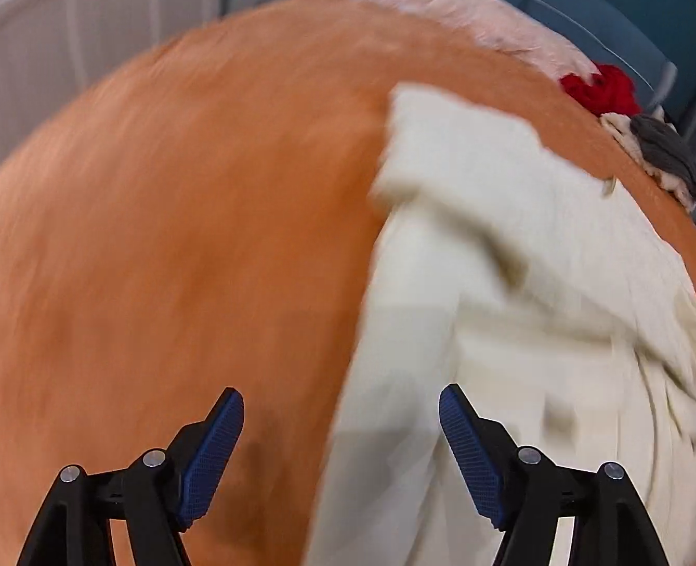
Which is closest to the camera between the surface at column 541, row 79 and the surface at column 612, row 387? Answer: The surface at column 612, row 387.
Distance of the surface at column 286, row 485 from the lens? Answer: 11.6 cm.
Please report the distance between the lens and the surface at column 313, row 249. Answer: 18.5 cm.
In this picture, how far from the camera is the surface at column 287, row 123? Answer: 25.3 cm.
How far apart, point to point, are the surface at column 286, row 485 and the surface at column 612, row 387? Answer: 21.6 cm.
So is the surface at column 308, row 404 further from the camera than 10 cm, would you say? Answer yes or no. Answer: Yes.
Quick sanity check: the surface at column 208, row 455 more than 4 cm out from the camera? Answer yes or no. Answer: Yes.
